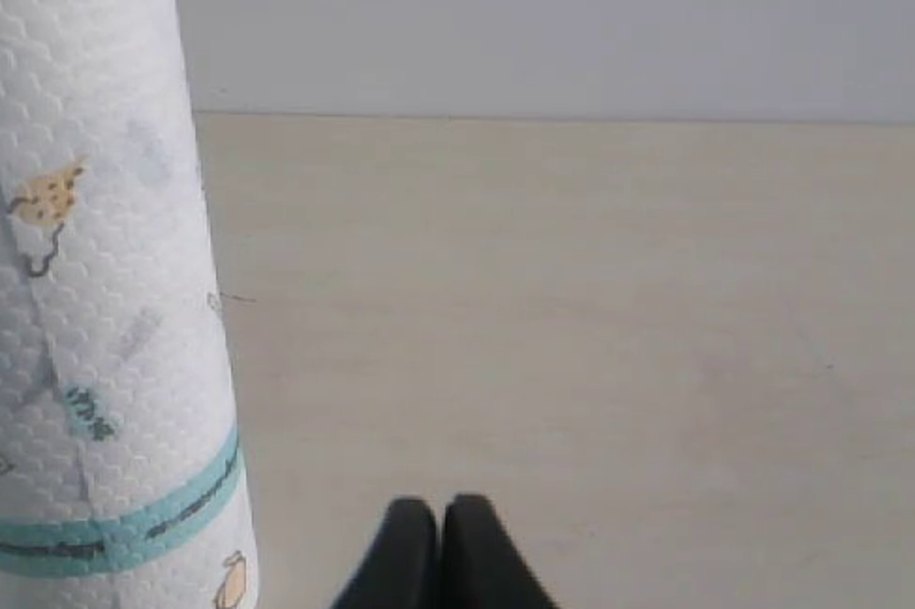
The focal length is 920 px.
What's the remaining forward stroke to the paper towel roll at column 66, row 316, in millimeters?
101 mm.
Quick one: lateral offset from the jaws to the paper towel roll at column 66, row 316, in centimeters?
Close to 8.6 cm left.
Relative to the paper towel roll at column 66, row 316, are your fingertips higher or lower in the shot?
The fingertips are lower in the shot.
